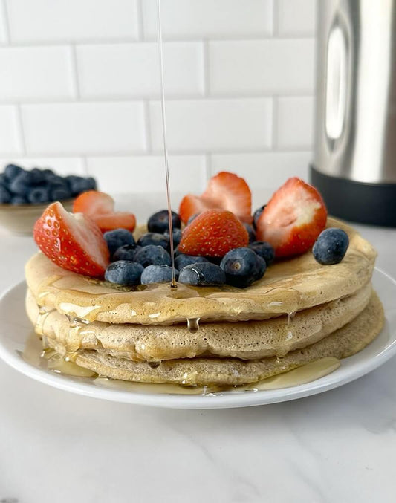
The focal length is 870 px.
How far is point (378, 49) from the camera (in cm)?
47.2
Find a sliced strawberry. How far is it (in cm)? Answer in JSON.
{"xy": [293, 218], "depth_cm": 37.4}
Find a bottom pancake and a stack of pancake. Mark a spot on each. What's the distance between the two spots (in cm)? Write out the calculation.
Bottom pancake: at (236, 367), depth ≈ 30.7 cm
Stack of pancake: at (210, 319), depth ≈ 30.7 cm
Difference in the image plane ≈ 1.9 cm
Depth difference = 30.7 − 30.7 = 0.0 cm
Total distance = √(difference in the image plane² + depth difference²) = √(1.9² + 0.0²) = 1.9 cm
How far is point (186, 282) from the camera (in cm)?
32.7
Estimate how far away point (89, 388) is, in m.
0.298
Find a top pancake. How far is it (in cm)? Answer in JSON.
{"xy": [206, 302], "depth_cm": 30.5}
